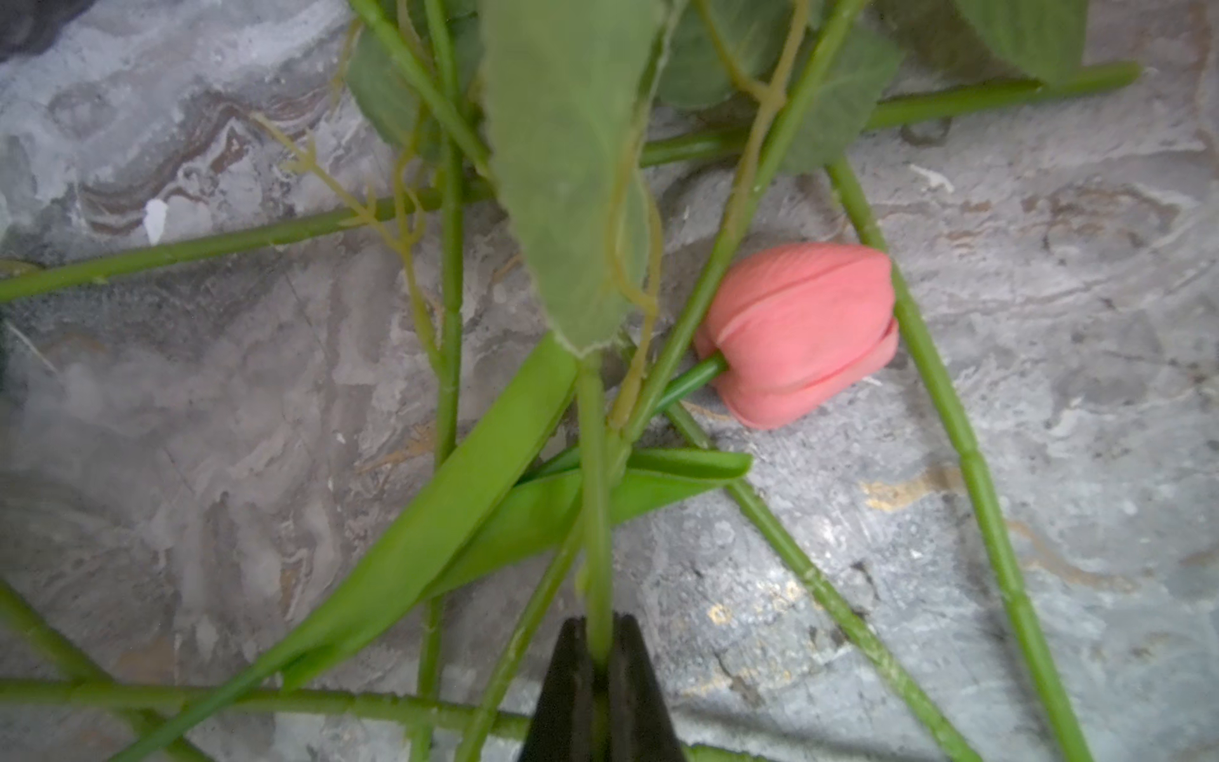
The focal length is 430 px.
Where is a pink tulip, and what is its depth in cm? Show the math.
Location: (798, 331)
Endpoints: (728, 365), (891, 264)
Size in the image = sqrt((891 - 728)^2 + (365 - 264)^2) = 192 px
Real size: about 3.7 cm
Depth = focal length * real size / size in the image = 430 * 3.7 / 192 = 8.3 cm
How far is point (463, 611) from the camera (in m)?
0.12
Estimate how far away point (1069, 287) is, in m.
0.11
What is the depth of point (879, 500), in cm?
11.4
